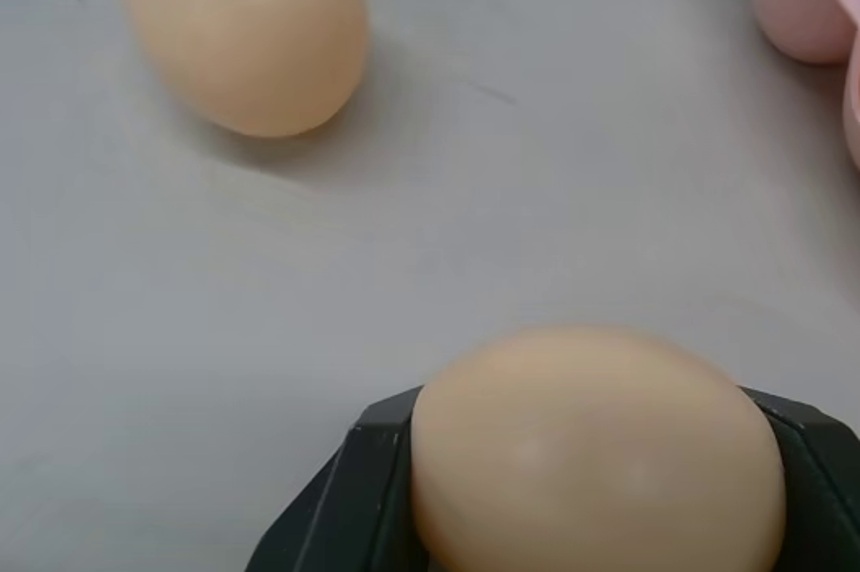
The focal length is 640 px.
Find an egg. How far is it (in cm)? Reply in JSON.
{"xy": [597, 475], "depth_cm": 6.7}
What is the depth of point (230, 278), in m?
0.106
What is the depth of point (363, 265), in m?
0.111
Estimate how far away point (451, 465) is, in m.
0.072
